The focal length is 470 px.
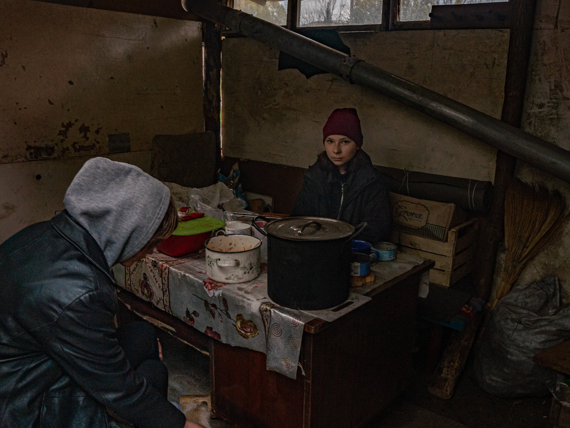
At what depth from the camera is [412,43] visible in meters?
3.65

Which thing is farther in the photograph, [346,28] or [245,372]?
[346,28]

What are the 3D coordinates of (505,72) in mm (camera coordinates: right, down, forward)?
(1555, -1000, 3229)

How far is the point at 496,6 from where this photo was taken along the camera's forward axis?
3218mm

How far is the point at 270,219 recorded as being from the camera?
2.81 metres

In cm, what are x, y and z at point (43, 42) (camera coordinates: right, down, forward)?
(-194, -138, 388)

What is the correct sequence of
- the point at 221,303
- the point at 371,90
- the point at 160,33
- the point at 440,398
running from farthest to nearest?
the point at 160,33 > the point at 371,90 > the point at 440,398 > the point at 221,303

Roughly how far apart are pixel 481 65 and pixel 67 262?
3042 mm

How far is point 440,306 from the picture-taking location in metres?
3.22

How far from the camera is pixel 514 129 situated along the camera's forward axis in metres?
2.97

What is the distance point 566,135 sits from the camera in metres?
3.10

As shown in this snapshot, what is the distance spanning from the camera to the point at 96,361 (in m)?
1.55

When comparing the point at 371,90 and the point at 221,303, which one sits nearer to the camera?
the point at 221,303

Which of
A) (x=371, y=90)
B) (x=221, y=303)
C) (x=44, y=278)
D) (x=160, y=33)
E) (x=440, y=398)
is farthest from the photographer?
(x=160, y=33)

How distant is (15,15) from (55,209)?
61.5 inches

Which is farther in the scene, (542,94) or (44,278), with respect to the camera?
(542,94)

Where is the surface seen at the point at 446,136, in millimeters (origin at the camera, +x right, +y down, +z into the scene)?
(1252, -598, 3551)

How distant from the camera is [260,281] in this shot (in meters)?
2.30

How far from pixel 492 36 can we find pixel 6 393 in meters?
3.44

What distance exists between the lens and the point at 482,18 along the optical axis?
3294 millimetres

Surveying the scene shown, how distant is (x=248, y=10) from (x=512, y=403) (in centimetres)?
428

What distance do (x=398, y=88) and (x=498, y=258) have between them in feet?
4.94

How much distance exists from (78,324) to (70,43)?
3.30 metres
